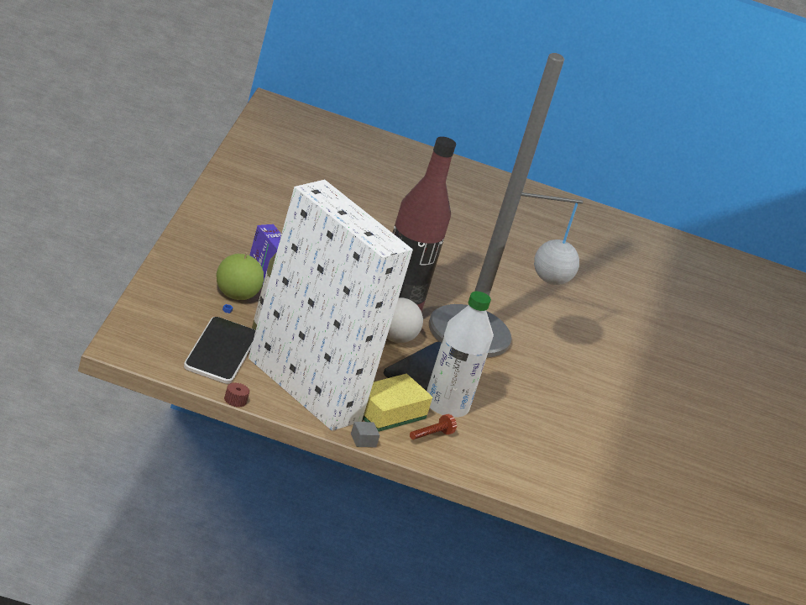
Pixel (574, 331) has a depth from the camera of 4.2 m.
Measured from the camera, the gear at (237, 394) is 3.8 m away.
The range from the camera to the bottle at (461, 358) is 3.9 m.
